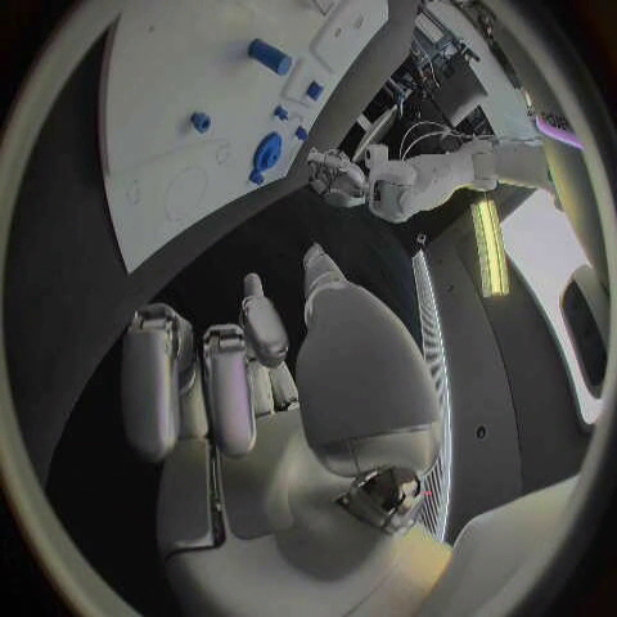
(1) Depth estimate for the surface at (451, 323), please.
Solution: 136.3 centimetres
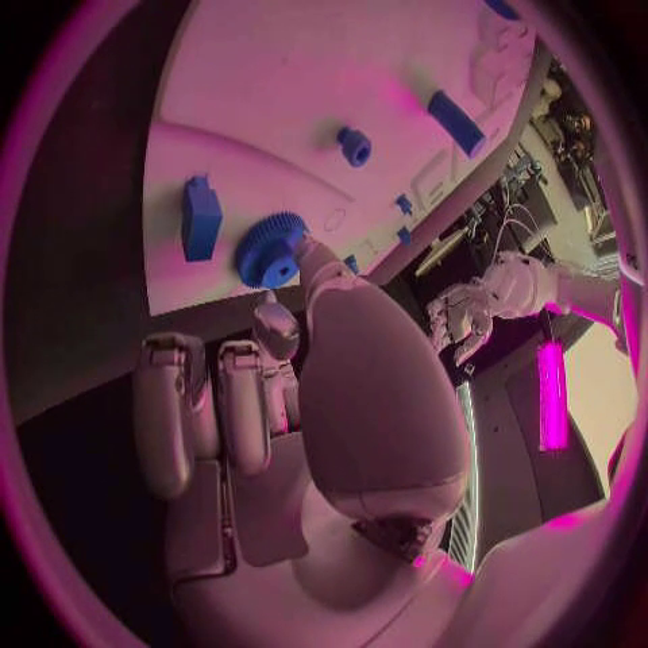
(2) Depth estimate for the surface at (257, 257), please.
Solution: 11.4 centimetres
